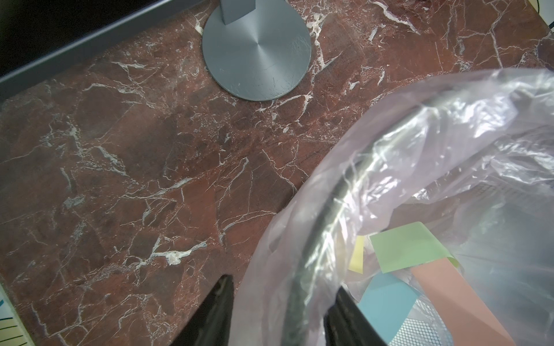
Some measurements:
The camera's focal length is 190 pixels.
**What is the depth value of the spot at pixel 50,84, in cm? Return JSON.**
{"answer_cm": 32.9}

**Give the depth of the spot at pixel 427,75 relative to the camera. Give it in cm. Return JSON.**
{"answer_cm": 38.9}

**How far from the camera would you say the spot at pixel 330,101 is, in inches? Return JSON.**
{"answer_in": 14.4}

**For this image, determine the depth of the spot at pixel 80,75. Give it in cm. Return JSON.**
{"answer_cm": 33.4}

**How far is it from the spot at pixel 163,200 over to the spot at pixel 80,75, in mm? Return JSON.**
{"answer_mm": 250}

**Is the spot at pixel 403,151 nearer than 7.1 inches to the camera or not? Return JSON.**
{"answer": true}

